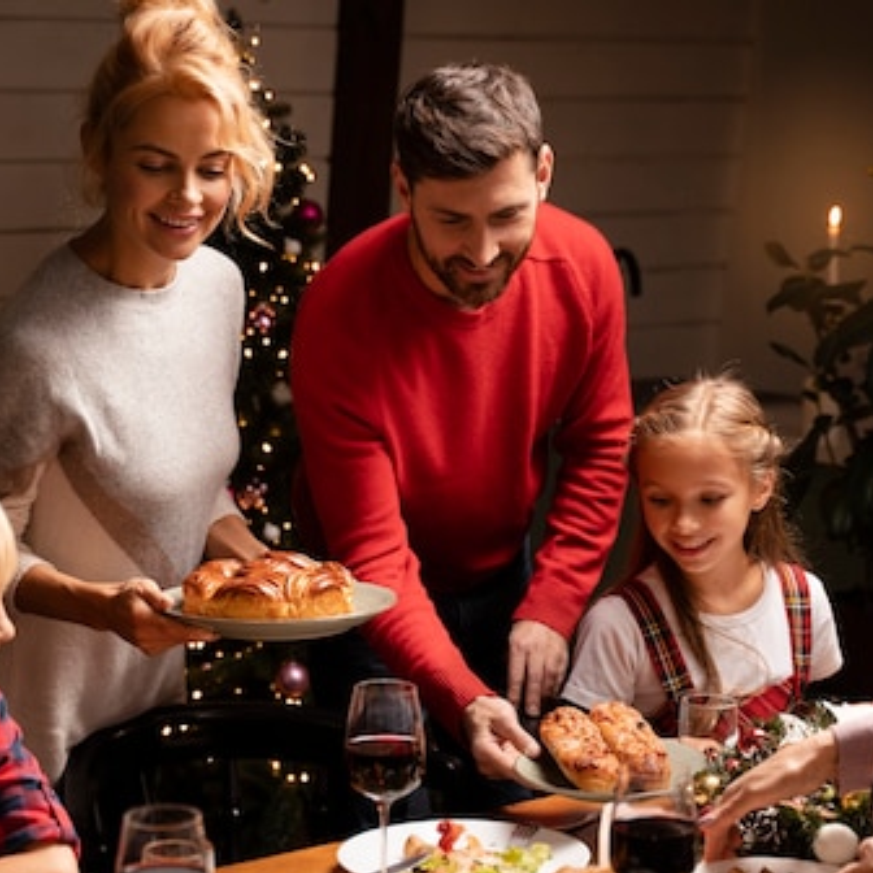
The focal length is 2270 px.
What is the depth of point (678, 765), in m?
2.67
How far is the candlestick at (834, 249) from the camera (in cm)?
526.2
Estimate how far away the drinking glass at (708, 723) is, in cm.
258.4
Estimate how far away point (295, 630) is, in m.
2.94
